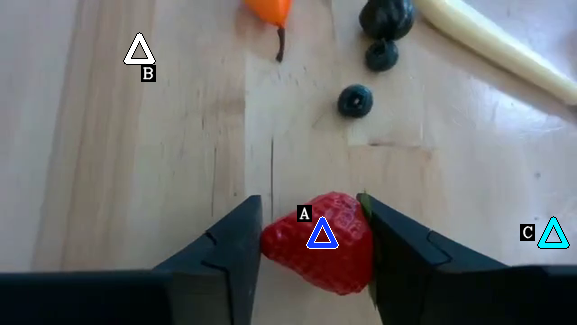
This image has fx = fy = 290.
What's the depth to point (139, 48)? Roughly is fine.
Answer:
13 centimetres.
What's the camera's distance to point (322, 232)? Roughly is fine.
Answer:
Close to 9 centimetres.
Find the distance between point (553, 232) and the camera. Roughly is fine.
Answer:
Its depth is about 13 centimetres.
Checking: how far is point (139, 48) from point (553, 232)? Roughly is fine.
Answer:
Close to 21 centimetres.
